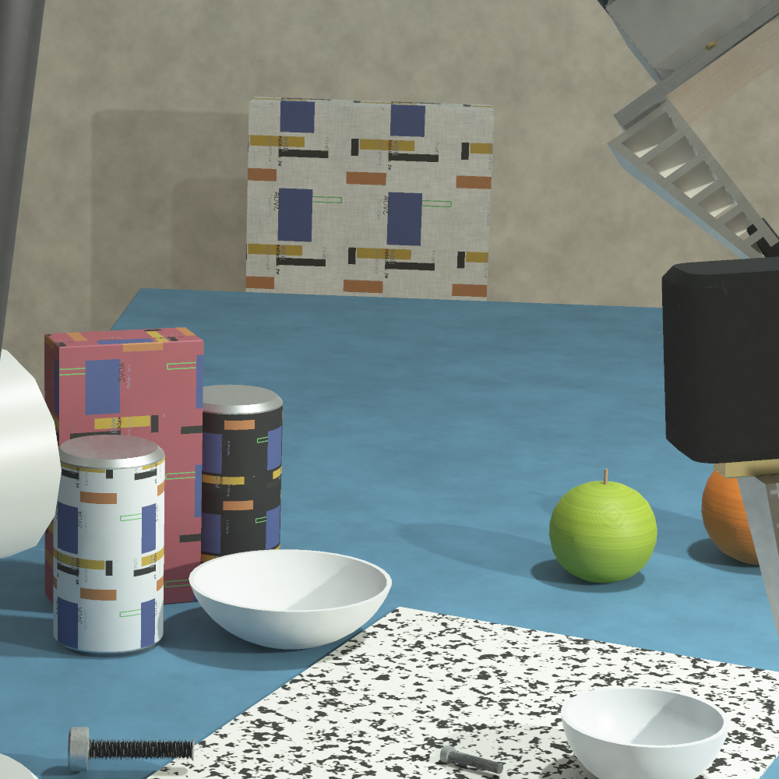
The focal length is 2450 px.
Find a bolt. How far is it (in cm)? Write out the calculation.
Pixel: (120, 749)
Edge pixels: (68, 749), (193, 749)
Apparent span = 193 − 68 = 125 px
True span ≈ 6.5 cm
Distance from the camera = focal length × true span / apparent span = 2450 × 6.5 / 125 = 127.4 cm
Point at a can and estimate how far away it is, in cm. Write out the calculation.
Pixel: (241, 470)
Edge pixels: (240, 551), (243, 384)
Apparent span = √((243 − 240)² + (551 − 384)²) = 167 px
True span ≈ 11.1 cm
Distance from the camera = focal length × true span / apparent span = 2450 × 11.1 / 167 = 162.8 cm
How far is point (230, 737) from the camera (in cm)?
133.5
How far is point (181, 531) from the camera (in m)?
1.550
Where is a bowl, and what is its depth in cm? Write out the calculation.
Pixel: (643, 727)
Edge pixels: (565, 733), (727, 733)
Apparent span = 727 − 565 = 162 px
True span ≈ 8.4 cm
Distance from the camera = focal length × true span / apparent span = 2450 × 8.4 / 162 = 127.0 cm
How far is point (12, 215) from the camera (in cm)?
65.1
